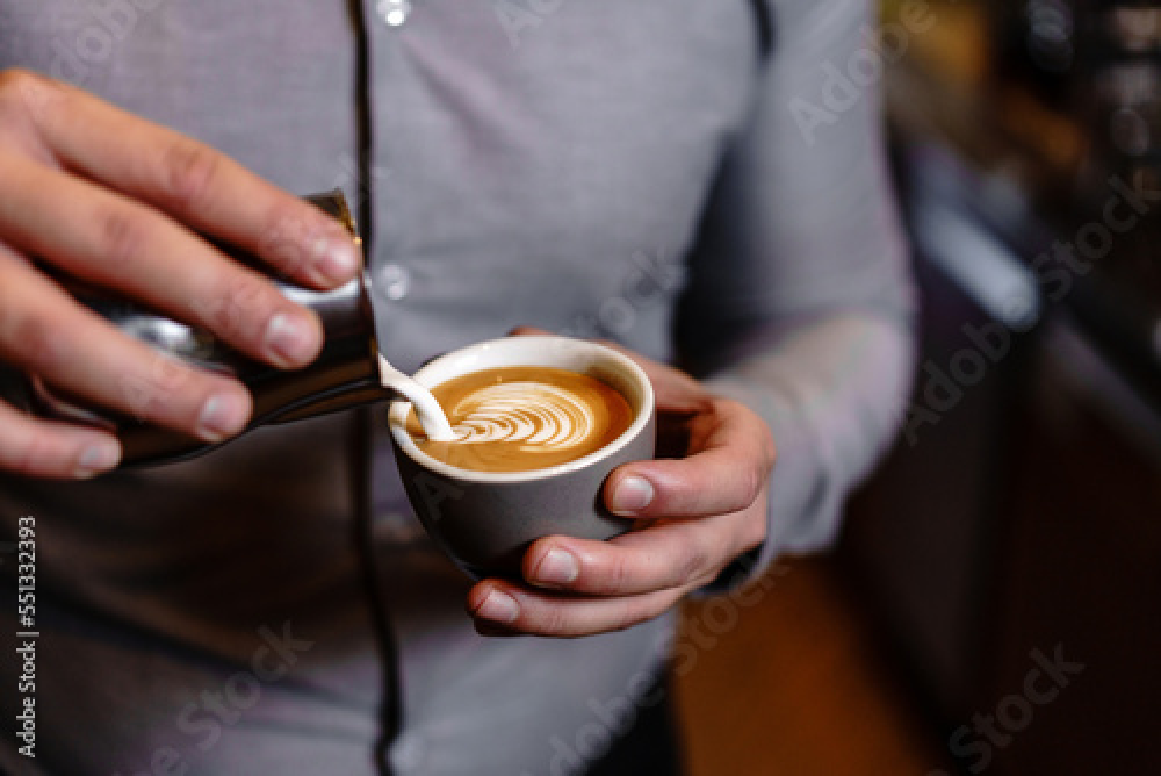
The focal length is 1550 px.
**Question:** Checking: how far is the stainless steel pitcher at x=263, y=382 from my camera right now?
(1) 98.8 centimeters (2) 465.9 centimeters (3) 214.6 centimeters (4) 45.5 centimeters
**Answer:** 4

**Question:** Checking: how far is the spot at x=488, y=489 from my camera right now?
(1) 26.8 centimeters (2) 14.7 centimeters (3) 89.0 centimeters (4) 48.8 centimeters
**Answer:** 4

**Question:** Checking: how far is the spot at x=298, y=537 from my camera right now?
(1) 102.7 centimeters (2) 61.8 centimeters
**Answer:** 2

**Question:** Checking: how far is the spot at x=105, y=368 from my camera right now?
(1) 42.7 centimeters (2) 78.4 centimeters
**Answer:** 1

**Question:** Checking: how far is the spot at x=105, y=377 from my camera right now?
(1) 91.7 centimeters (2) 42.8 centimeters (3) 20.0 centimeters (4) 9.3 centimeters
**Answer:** 2

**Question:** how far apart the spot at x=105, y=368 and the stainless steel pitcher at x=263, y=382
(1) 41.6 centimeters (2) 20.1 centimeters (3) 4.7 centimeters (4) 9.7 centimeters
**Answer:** 3

